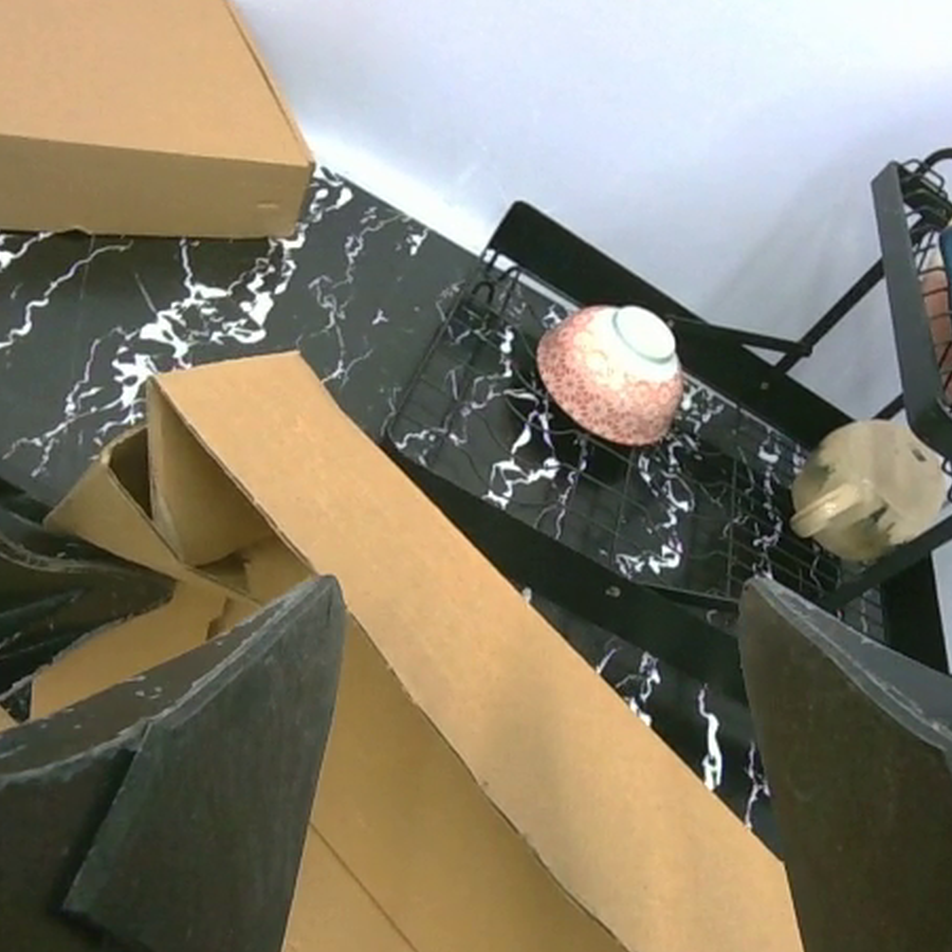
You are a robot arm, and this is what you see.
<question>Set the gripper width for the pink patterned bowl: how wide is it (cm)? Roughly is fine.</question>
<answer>approx. 10 cm</answer>
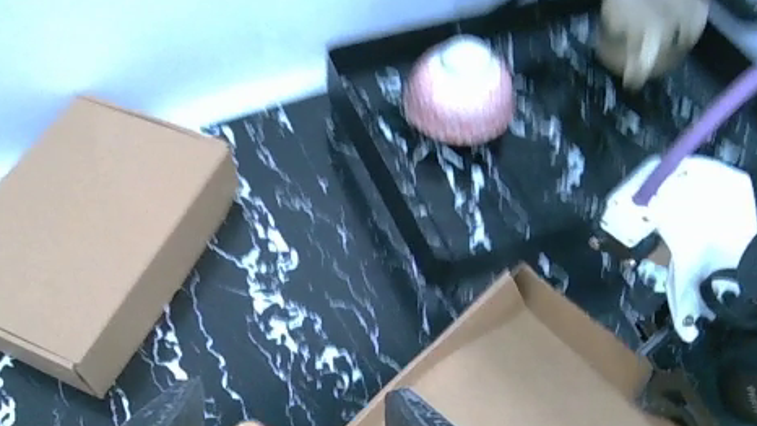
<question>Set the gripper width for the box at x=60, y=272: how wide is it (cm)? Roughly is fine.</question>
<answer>approx. 19 cm</answer>
